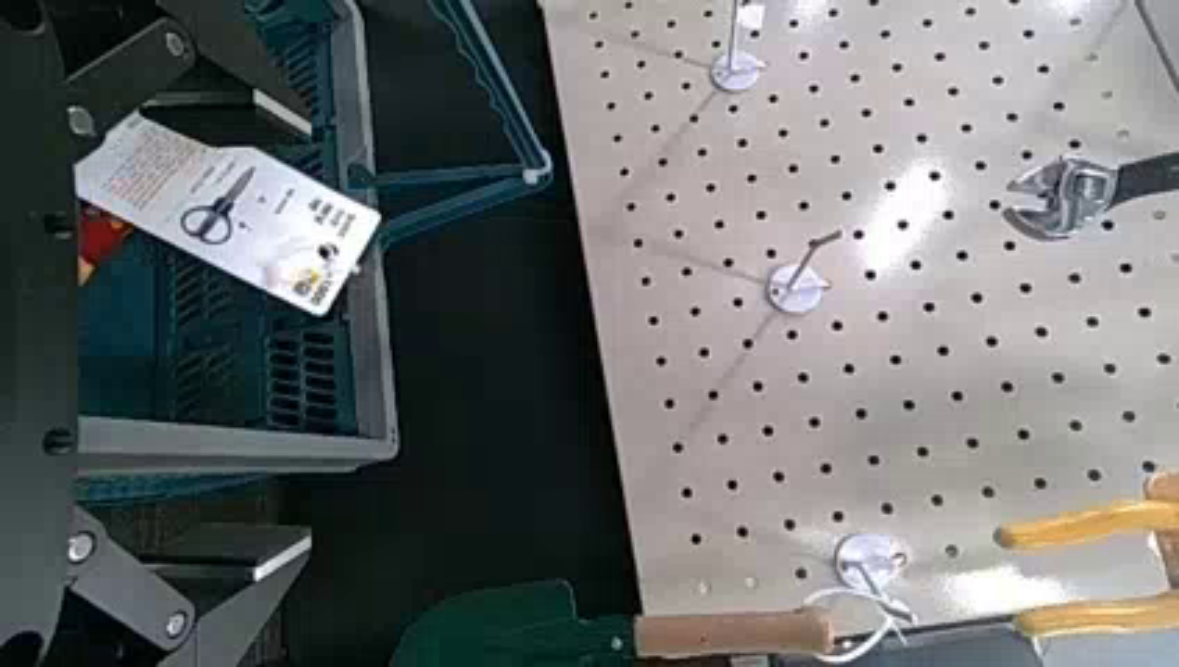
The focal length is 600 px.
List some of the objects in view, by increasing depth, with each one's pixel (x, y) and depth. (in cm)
yellow handled tool: [1094, 612], 26.1 cm
teal plastic basket: [168, 334], 37.4 cm
beige metal pegboard: [821, 320], 39.2 cm
metal pegboard hook: [799, 290], 39.8 cm
metal pegboard hook: [735, 70], 44.4 cm

